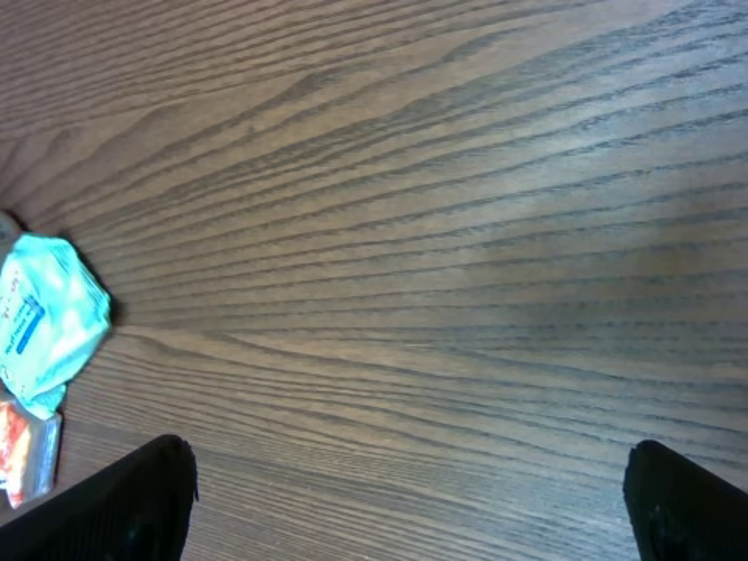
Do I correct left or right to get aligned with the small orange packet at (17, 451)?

Left.

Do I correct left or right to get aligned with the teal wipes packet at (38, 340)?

Left.

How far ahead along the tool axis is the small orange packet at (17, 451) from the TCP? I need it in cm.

18.9 cm.

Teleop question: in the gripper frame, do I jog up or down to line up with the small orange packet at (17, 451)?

Down.

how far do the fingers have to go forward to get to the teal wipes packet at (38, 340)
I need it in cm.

19.1 cm.

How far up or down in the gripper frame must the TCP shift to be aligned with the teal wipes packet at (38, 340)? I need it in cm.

Down: 9.1 cm.

